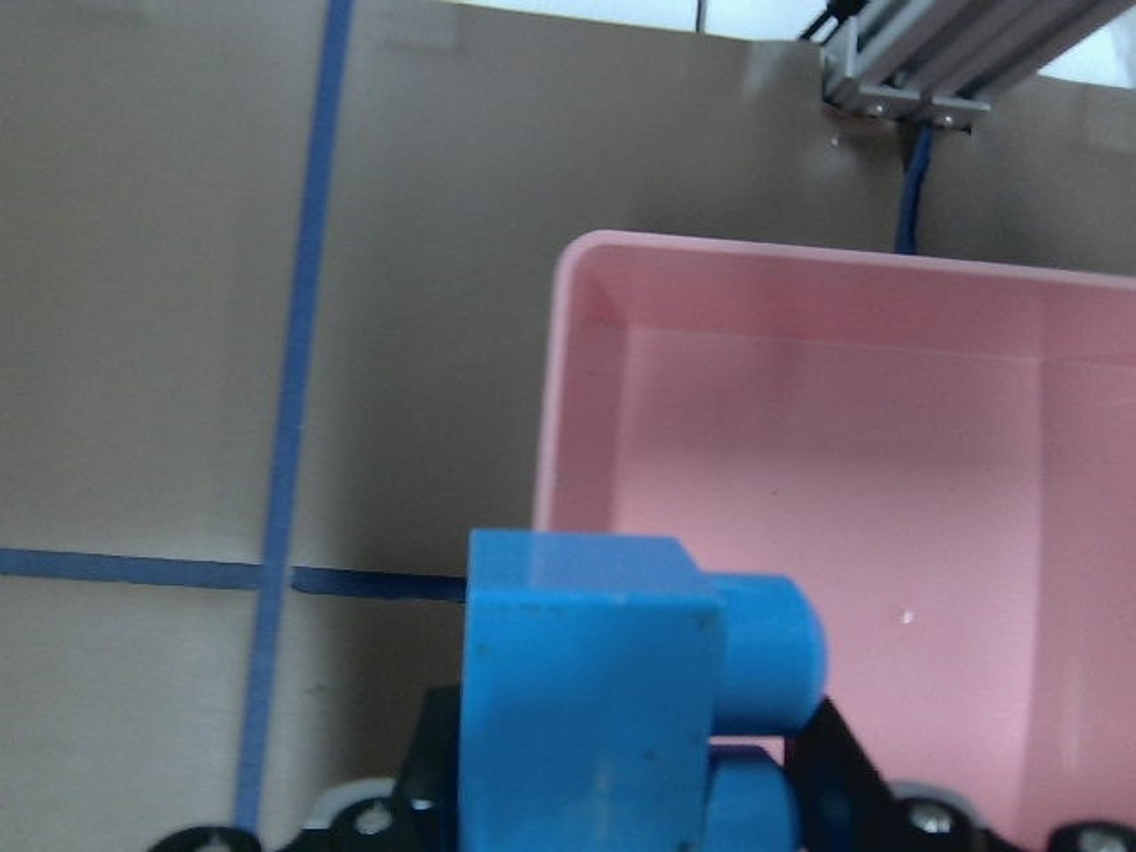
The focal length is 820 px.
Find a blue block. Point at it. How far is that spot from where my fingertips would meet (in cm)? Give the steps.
Where the fingertips would meet: pixel (636, 724), depth ≈ 16.0 cm
Blue block: pixel (593, 631), depth ≈ 11.0 cm
Ahead = object depth − fingertip depth = 11.0 − 16.0 = -5.0 cm
Right of the fingertips ≈ -1.0 cm
Down from the fingertips ≈ -3.1 cm
Total distance = √(ahead² + right² + down²) = √((-5.0)² + (-1.0)² + (-3.1)²) = 6.0 cm
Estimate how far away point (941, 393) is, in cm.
34.8
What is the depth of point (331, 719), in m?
0.32
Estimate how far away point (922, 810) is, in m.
0.11
